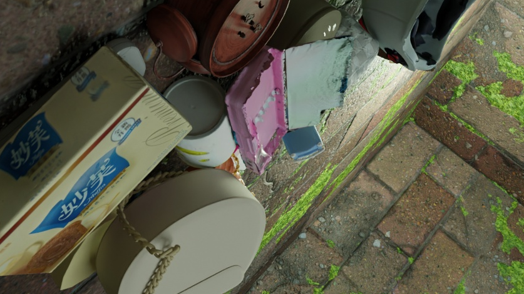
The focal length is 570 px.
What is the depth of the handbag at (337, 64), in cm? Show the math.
Edges: (286, 106), (377, 43)
Real size ~ 17.4 cm
Apparent size = sqrt((377 - 286)**2 + (106 - 43)**2) = 111 px
Distance from the camera = focal length * real size / apparent size = 570 * 17.4 / 111 = 89.4 cm
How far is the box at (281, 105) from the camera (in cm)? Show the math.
Edges: (234, 137), (351, 37)
Real size ~ 18.8 cm
Apparent size = sqrt((351 - 234)**2 + (137 - 37)**2) = 154 px
Distance from the camera = focal length * real size / apparent size = 570 * 18.8 / 154 = 69.6 cm
